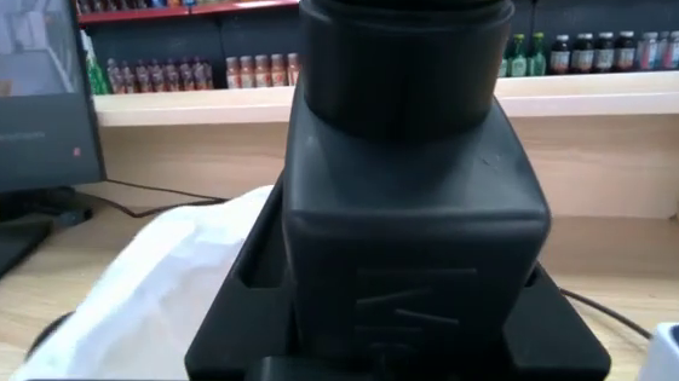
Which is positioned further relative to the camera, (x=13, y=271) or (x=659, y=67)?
(x=659, y=67)

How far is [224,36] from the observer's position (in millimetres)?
2035

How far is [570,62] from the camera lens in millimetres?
1647

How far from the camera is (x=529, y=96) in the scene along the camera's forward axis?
1.261 ft

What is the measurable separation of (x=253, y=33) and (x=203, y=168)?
1.63 meters

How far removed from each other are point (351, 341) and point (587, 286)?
1.372ft

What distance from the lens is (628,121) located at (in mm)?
466

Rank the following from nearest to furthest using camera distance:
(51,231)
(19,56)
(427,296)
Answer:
(427,296), (19,56), (51,231)

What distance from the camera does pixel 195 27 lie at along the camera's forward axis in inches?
79.72

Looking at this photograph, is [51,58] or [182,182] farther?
[182,182]

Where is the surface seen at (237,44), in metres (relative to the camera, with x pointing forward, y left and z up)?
(2.044, 0.530, 0.761)

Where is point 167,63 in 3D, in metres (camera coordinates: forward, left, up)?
(1.836, 0.803, 0.593)

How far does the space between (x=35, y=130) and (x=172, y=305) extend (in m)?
0.33

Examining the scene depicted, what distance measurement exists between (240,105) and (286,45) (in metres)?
1.71

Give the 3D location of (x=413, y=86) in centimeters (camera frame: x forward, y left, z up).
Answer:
(5.7, -1.1, 1.5)

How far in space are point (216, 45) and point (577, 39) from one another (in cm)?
171.2

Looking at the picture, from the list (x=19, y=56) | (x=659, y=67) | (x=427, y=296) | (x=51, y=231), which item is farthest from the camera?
(x=659, y=67)

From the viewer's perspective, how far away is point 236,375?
65mm

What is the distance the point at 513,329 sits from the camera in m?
0.07

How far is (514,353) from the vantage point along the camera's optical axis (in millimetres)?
67

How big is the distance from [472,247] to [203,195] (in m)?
0.60

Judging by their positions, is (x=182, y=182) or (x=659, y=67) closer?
(x=182, y=182)

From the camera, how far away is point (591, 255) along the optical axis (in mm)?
441
